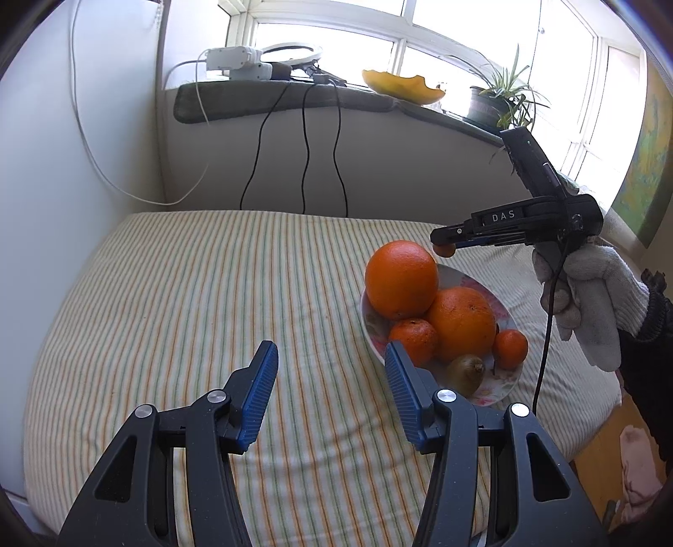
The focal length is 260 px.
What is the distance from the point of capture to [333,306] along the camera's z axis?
0.841ft

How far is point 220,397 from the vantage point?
0.073 m

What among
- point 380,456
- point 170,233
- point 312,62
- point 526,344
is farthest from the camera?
point 312,62

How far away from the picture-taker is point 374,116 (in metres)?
0.412

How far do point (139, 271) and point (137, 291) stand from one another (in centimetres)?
3.4

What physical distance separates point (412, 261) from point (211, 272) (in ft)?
0.675

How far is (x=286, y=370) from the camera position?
19.6cm

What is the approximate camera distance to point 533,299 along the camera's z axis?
12.61 inches

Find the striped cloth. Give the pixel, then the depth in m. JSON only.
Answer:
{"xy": [189, 303], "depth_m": 0.226}

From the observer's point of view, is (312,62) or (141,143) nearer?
(141,143)

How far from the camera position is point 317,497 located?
0.125 meters

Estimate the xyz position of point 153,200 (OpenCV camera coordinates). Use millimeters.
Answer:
(-359, -156, 411)

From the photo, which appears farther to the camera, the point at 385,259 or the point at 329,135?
the point at 329,135

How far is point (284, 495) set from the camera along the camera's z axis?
0.400 feet

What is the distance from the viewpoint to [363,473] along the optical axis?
0.464 feet

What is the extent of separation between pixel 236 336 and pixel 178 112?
43.1 cm

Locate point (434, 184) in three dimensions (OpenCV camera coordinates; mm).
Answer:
(232, -213, 525)

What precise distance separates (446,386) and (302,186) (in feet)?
1.416
